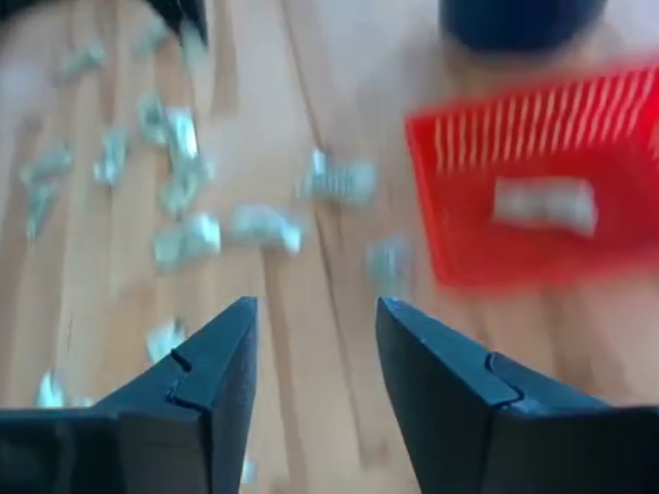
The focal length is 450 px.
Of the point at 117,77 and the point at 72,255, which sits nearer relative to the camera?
the point at 72,255

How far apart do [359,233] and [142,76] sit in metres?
0.286

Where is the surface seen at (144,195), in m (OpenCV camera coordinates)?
(-0.157, -0.044, 0.366)

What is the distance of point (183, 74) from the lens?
412 millimetres

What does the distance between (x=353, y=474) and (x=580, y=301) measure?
160 mm

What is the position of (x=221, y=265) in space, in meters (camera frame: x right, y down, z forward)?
(-0.080, 0.014, 0.324)

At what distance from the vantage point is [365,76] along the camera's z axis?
1.182 feet

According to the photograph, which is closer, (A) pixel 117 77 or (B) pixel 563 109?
(B) pixel 563 109

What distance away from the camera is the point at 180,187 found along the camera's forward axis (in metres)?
0.359

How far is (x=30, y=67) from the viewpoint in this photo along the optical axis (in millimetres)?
481

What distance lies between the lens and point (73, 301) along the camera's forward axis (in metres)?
0.342

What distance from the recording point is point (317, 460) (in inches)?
10.27

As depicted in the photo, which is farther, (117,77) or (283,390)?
(117,77)

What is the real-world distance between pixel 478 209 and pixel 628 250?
0.268 feet

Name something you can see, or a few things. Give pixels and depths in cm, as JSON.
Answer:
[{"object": "basket", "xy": [563, 165], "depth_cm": 29.3}]

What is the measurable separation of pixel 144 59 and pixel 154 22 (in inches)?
2.02

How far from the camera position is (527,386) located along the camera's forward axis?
68 millimetres

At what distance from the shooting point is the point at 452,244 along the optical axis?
0.289 meters
